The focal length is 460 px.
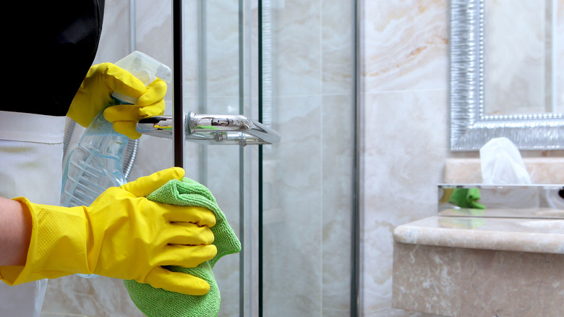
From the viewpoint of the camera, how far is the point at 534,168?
1.17m

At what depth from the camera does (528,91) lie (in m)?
1.19

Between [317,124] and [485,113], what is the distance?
1.65 ft

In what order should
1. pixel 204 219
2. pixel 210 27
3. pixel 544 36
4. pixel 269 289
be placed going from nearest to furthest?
pixel 204 219 < pixel 210 27 < pixel 269 289 < pixel 544 36

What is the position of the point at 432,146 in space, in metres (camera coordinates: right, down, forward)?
(0.41, -0.03, 1.26)

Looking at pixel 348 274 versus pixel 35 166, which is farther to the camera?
pixel 348 274

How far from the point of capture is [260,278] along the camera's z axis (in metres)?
0.67

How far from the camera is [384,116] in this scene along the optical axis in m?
1.30

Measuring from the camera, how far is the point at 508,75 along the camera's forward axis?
120cm

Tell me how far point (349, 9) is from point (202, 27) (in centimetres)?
76

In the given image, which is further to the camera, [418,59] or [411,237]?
[418,59]

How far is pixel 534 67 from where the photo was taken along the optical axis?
118 centimetres

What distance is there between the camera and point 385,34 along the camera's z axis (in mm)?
1294

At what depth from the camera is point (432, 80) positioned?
1.26 metres

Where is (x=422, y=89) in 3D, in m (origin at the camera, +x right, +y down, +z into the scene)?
(0.38, -0.19, 1.26)

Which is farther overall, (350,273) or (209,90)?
(350,273)

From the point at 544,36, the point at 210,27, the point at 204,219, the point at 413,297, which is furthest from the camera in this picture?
the point at 544,36

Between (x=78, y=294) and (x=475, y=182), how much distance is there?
973 millimetres

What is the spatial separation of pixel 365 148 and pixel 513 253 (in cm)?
58

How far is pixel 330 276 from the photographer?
1114 millimetres

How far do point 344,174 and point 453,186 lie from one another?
0.93 ft

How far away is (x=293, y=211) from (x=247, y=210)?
0.24 meters

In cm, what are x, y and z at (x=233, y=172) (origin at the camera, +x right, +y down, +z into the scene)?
(-7, 2, 63)
